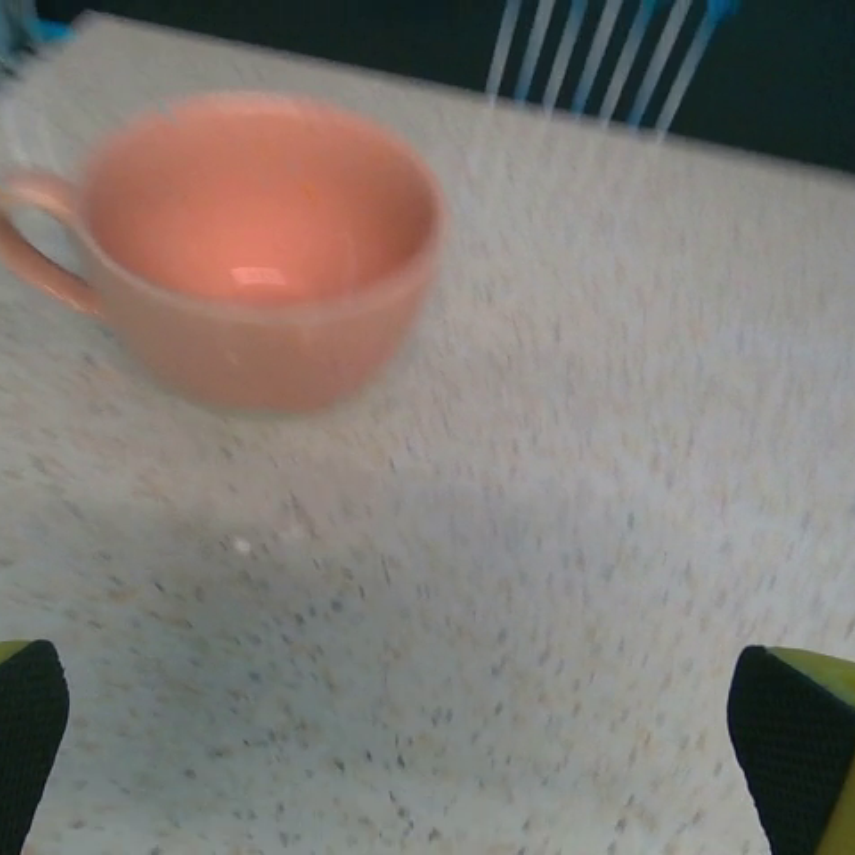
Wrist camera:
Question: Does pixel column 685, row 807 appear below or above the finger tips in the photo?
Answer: below

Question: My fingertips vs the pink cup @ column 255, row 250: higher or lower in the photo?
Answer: lower

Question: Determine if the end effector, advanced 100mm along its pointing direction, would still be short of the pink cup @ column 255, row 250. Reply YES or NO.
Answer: YES

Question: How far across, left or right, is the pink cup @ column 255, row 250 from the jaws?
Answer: 57mm left

